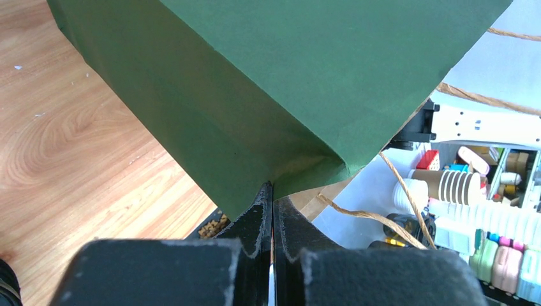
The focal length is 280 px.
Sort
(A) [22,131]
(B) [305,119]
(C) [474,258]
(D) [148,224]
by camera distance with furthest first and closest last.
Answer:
1. (C) [474,258]
2. (D) [148,224]
3. (A) [22,131]
4. (B) [305,119]

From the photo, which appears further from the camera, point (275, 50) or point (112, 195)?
point (112, 195)

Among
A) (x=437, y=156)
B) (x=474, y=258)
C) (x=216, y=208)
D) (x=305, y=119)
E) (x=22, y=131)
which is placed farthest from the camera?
(x=474, y=258)

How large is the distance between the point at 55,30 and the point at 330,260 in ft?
1.016

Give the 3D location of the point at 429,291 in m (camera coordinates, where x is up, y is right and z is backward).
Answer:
(-0.015, 0.017, -0.031)

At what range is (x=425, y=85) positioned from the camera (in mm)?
120

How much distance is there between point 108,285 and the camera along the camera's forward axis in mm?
30

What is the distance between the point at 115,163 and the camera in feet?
0.929

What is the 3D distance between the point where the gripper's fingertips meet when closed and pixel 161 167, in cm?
21.1

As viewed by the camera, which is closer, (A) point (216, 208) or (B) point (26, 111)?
(B) point (26, 111)

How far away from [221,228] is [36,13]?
1.008ft

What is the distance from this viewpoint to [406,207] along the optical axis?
2.360 ft

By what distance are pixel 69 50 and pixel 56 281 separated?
8.55 inches

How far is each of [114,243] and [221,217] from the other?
380 mm

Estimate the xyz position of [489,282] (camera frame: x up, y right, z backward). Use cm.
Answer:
(-147.1, 247.8, -315.3)

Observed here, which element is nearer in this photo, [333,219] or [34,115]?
[34,115]

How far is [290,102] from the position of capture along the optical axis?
0.363ft

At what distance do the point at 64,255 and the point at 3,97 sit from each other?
15.1 cm

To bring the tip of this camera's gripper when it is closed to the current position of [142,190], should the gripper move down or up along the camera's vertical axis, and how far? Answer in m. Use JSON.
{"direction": "down", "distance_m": 0.022}

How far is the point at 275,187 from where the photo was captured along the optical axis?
0.433 ft

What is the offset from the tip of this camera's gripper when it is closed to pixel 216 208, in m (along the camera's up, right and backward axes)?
(-0.059, -0.084, -0.248)

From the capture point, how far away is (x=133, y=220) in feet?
0.990

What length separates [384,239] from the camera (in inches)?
28.66

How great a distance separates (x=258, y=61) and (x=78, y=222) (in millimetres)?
261

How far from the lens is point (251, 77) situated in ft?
0.374

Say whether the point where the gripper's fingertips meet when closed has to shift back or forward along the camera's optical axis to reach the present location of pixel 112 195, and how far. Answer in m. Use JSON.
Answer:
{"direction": "forward", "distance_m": 0.135}

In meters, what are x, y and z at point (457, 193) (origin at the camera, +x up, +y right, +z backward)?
(-0.095, 0.460, -0.690)
